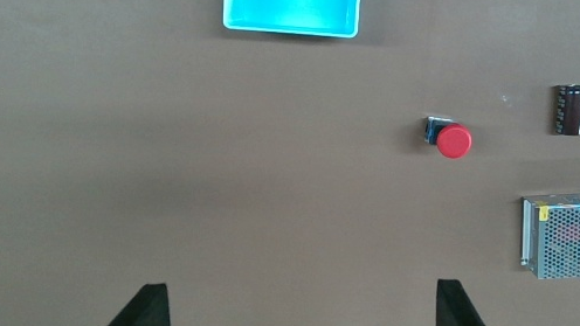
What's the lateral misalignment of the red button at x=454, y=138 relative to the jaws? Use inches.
Probably 6 inches right.
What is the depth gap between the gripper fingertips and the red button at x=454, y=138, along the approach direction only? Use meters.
0.34 meters forward.
